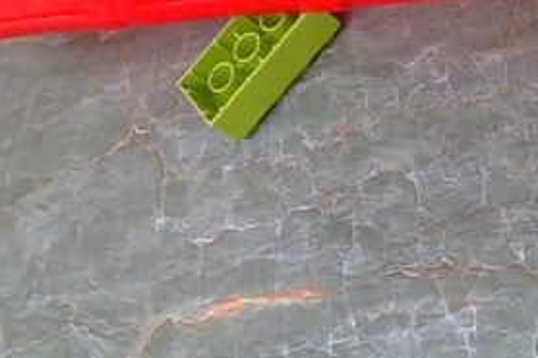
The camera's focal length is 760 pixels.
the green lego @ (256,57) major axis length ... 2.1 in.
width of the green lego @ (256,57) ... 1.4 in.
